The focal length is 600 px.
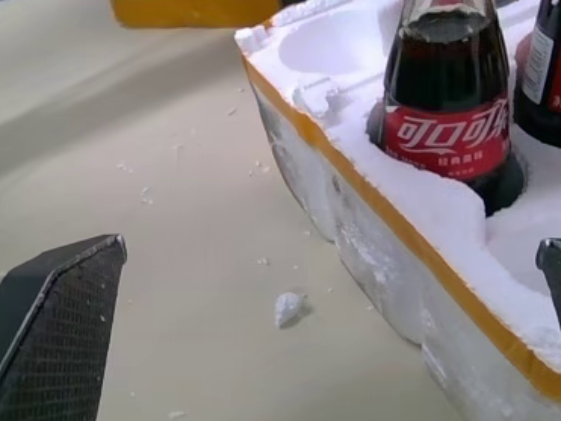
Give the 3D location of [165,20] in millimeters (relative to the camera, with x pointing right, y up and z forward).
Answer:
(-110, 182, 564)

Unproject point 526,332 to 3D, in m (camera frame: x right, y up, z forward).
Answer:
(0.069, -0.034, 0.169)

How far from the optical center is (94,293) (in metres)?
0.083

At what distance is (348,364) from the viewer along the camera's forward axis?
0.280 metres

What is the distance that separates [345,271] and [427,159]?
100 millimetres

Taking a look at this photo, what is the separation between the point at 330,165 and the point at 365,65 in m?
0.099

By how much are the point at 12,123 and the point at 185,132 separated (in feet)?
0.543

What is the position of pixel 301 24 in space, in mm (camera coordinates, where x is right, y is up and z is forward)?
(12, 102, 330)

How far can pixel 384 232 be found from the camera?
0.240m

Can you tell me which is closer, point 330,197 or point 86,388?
point 86,388

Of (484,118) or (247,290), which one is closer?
(484,118)

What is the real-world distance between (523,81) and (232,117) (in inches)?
8.84

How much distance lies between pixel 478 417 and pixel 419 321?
0.140ft

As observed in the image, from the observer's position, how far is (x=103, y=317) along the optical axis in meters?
0.087

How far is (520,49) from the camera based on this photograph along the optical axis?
0.279 metres

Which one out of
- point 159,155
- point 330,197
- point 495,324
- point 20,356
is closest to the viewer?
point 20,356

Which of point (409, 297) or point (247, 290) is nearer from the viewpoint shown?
point (409, 297)

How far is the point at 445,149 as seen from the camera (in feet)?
0.763

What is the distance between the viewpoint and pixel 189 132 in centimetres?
43.7

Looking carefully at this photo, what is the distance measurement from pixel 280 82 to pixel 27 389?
246mm

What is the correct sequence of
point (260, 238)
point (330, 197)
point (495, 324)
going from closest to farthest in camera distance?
1. point (495, 324)
2. point (330, 197)
3. point (260, 238)

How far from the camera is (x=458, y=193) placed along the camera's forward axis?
0.709 feet

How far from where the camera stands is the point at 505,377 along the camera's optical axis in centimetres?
19.1
